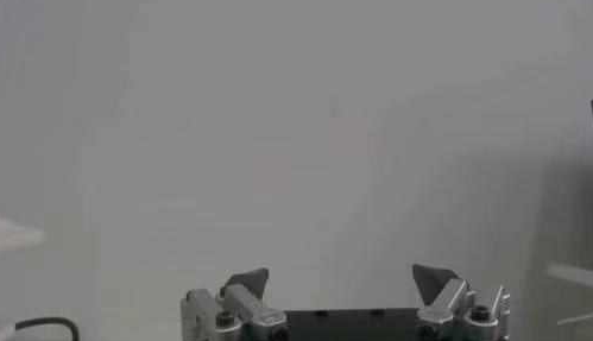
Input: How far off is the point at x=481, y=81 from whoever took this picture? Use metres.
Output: 0.585
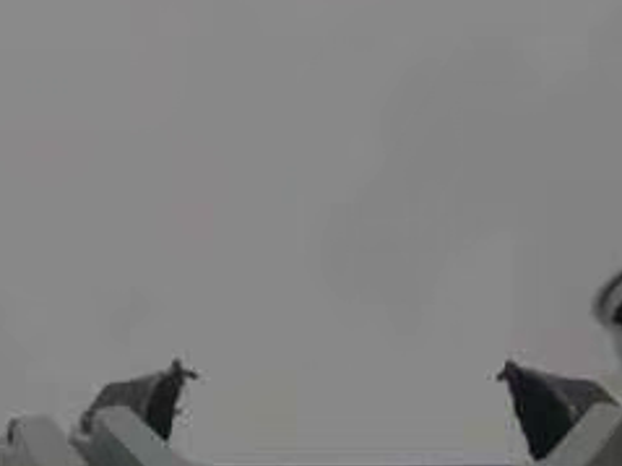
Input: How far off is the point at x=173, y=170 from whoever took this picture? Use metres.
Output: 0.625
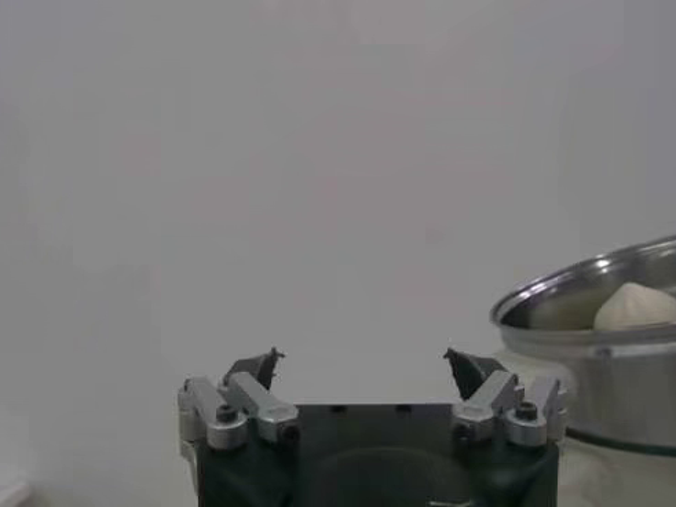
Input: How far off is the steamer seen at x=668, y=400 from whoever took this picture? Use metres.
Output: 0.232
